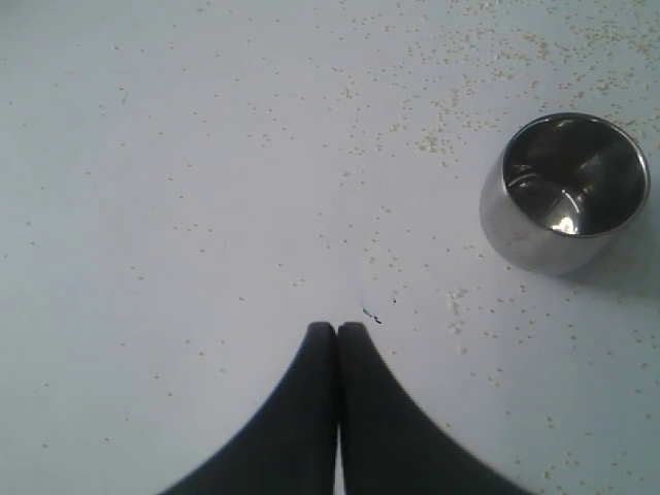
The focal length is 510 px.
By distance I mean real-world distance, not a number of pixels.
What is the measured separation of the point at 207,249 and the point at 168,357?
72 mm

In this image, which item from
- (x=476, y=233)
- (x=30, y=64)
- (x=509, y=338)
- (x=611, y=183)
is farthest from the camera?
(x=30, y=64)

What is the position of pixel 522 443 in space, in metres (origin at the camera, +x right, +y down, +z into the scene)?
(0.104, 0.118, 0.276)

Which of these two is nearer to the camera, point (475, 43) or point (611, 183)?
point (611, 183)

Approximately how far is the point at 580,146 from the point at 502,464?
0.175 metres

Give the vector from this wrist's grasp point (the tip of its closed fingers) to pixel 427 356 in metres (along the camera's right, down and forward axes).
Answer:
(0.056, 0.045, 0.178)

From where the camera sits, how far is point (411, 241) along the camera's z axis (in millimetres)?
324

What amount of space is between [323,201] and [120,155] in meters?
0.157

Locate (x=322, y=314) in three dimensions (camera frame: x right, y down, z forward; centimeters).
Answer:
(-0.4, 5.5, 31.4)

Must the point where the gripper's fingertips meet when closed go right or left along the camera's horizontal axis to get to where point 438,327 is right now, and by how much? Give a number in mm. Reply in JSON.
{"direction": "right", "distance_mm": 64}

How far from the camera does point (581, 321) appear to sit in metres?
0.296

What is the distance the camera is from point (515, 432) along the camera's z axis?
0.914ft

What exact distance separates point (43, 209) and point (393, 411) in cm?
35.9

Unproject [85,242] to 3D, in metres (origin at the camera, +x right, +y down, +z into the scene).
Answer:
(-0.168, 0.013, 0.351)

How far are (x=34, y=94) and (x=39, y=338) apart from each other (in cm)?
19.9

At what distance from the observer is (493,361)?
0.961 ft

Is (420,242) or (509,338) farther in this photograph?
(420,242)

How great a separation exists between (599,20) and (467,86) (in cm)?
10.5

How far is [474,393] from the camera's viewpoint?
288mm

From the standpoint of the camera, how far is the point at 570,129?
26.8cm

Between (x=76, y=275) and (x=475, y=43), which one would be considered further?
(x=475, y=43)

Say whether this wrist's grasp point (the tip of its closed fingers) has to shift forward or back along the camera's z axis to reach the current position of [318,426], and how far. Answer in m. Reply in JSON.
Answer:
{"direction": "back", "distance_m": 0.044}

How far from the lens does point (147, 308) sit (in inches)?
12.92

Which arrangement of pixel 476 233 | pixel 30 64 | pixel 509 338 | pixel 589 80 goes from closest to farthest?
pixel 509 338 < pixel 476 233 < pixel 589 80 < pixel 30 64

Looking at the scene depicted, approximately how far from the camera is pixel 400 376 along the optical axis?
0.970 ft

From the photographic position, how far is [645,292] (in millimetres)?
297

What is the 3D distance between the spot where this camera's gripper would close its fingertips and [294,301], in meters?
0.201
